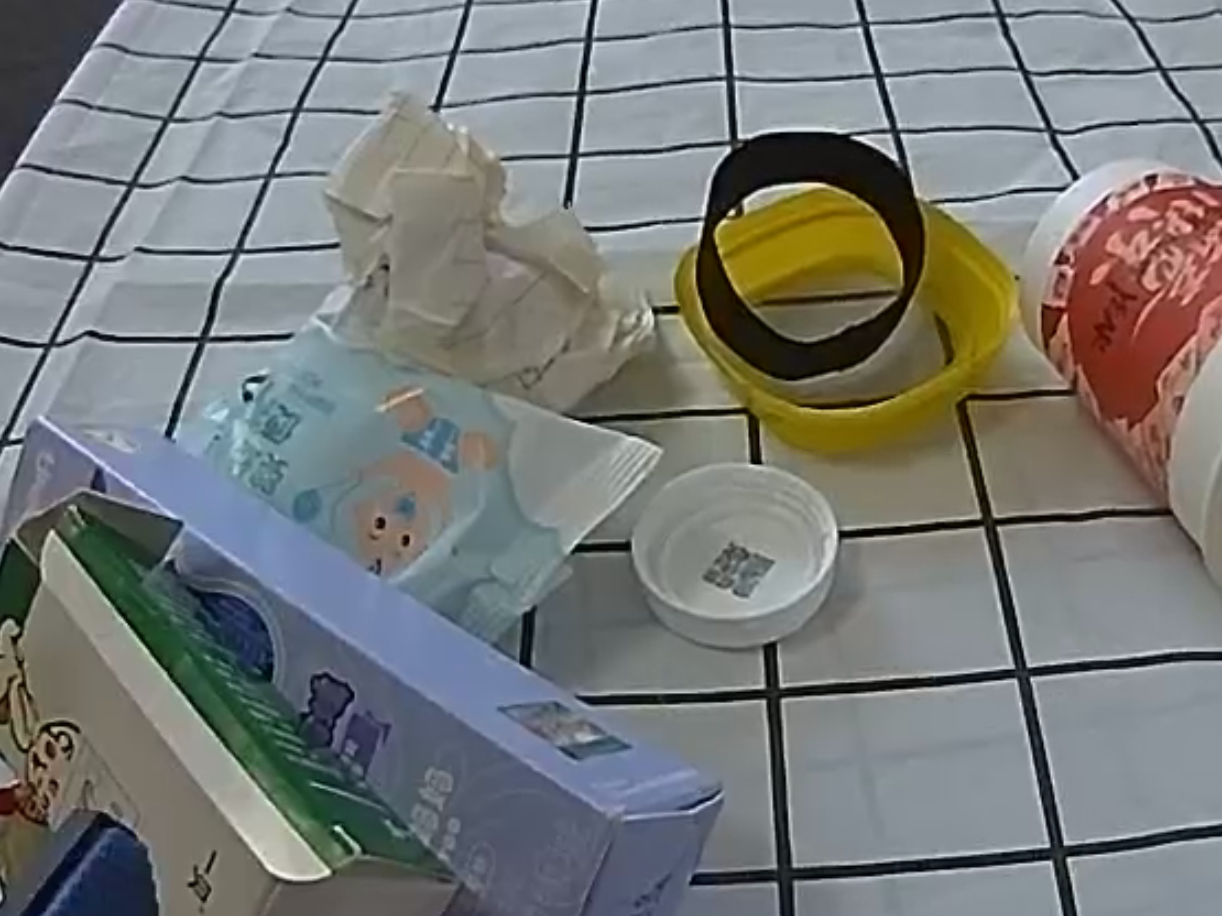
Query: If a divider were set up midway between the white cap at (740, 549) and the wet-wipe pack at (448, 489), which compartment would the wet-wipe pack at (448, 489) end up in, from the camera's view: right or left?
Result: left
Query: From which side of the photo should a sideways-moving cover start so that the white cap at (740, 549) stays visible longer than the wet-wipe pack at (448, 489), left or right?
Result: left
